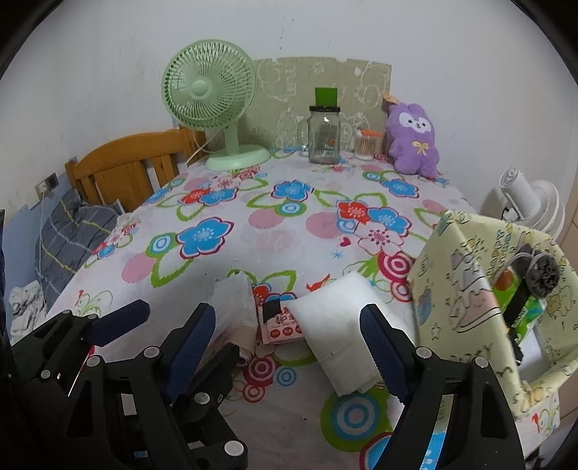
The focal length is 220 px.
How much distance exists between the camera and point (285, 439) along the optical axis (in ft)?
0.379

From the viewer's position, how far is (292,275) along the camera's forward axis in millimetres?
242

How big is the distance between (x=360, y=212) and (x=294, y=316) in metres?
0.221

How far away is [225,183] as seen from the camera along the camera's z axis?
1.457 ft

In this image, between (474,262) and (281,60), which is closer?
(474,262)

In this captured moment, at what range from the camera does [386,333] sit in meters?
0.084

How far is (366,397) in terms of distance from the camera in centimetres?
13.6

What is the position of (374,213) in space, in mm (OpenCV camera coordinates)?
(138, -54, 330)

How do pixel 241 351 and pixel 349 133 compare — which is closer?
pixel 241 351

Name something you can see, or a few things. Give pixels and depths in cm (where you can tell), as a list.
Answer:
- pink packet (282,325): 18.4 cm
- white fan (531,203)
- yellow-green fabric box (470,289): 10.0 cm
- glass jar (324,134)
- rolled beige cloth (247,340): 16.9 cm
- purple plush toy (414,141): 42.8 cm

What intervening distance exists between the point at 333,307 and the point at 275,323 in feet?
0.176

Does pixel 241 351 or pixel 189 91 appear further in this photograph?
pixel 189 91

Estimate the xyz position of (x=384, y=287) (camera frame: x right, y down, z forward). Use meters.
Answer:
(0.104, 0.042, 0.220)

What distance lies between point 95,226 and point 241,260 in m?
0.839

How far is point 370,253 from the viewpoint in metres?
0.261

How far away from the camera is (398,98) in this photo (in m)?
0.466

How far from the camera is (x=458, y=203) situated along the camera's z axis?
1.184 ft

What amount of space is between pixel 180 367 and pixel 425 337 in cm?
17.6
